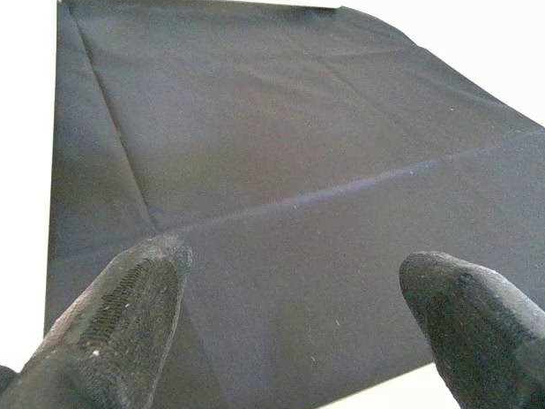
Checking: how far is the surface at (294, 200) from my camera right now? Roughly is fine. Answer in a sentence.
I'd estimate 31cm.
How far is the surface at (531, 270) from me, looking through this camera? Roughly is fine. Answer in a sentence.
It's roughly 30cm from the lens.
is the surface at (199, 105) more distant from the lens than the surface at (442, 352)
Yes
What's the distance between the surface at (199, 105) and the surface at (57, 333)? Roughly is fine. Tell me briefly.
Roughly 35cm.
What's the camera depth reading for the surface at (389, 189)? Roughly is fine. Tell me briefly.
Roughly 34cm.
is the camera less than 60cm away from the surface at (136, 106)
Yes
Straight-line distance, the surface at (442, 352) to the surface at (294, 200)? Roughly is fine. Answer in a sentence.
It's about 23cm.
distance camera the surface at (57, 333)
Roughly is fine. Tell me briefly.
Close to 6cm.
